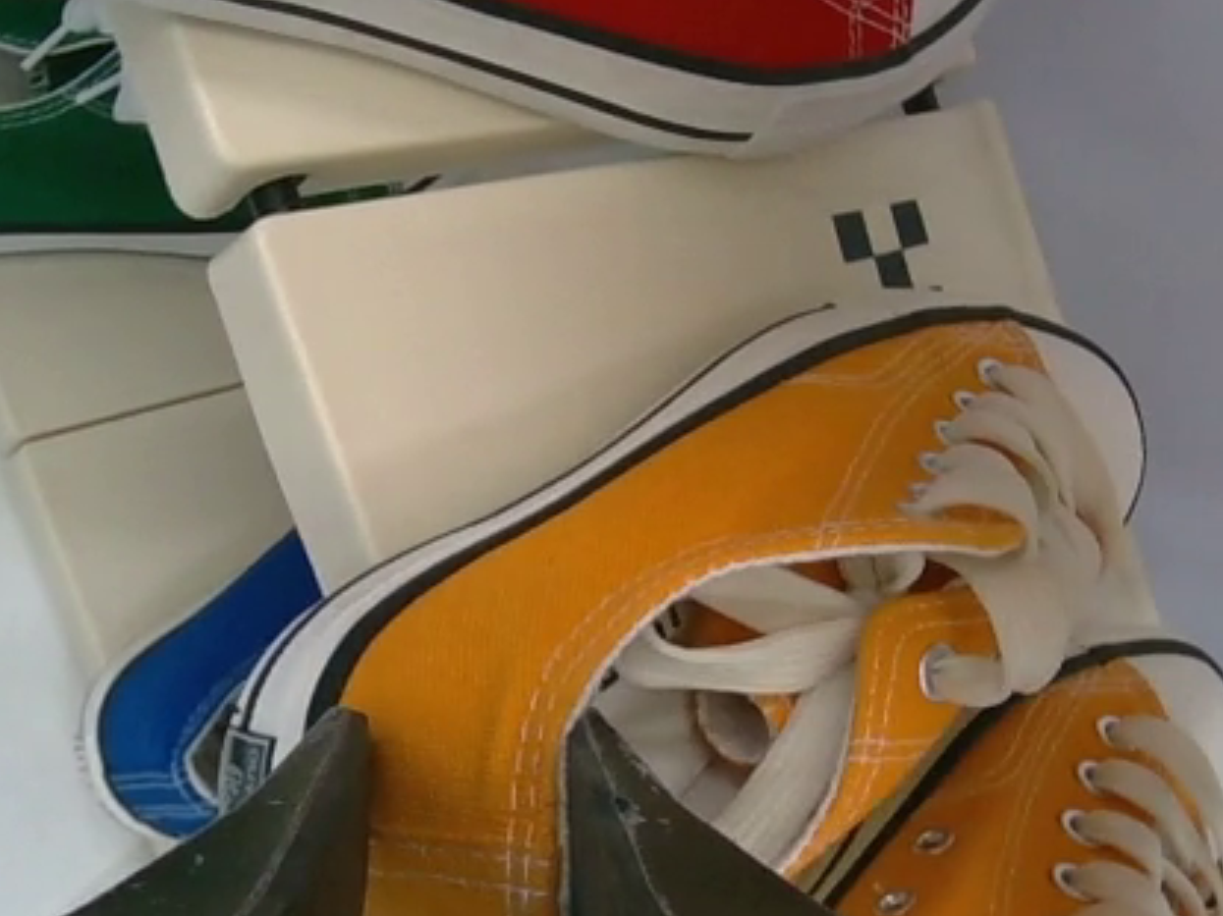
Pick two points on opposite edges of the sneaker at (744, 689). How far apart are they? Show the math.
Actual size ~ 7.7 cm
Endpoints: (584, 463), (844, 831)
Apparent size = sqrt((844 - 584)**2 + (831 - 463)**2) = 451 px
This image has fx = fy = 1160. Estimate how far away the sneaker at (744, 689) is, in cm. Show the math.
Depth = focal length * actual size / apparent size = 1160 * 7.7 / 451 = 19.8 cm
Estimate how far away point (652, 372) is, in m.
0.247
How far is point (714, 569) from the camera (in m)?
0.168
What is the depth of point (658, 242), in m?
0.254
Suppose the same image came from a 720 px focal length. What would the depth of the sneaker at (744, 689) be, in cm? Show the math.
Depth = focal length * actual size / apparent size = 720 * 7.7 / 451 = 12.3 cm
